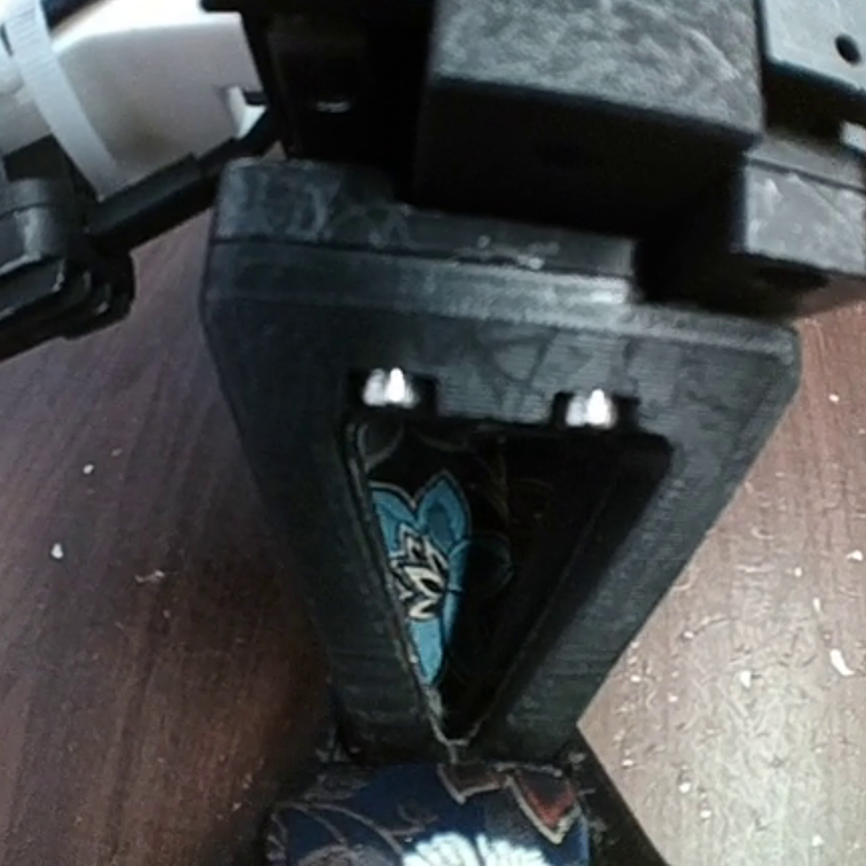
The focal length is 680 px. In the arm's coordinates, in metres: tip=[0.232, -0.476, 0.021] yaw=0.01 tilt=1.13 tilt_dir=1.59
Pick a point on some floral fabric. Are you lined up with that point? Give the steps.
Floral fabric: at (421, 544)
Going straight down, the gripper lands at: (445, 754)
Gap right in the image ≈ -0.004 m
Gap up in the image ≈ 0.034 m
Image right, in the arm's axes = (cos(yaw), sin(yaw)) = (cos(0.01), sin(0.01)) = (1.000, 0.010)
Image up, in the arm's axes = (-sin(yaw), cos(yaw)) = (-0.010, 1.000)
Move = gap right × image right + gap up × image up = -0.004 × (1.000, 0.010) + 0.034 × (-0.010, 1.000) = (-0.004, 0.034) m
New position = tip + move = (0.232, -0.476) + (-0.004, 0.034) = (0.228, -0.442) m
Length of the move = √((-0.004)² + 0.034²) = 0.034 m
Lined up (within 0.02 m)? 0.034 ≥ 0.02, so no
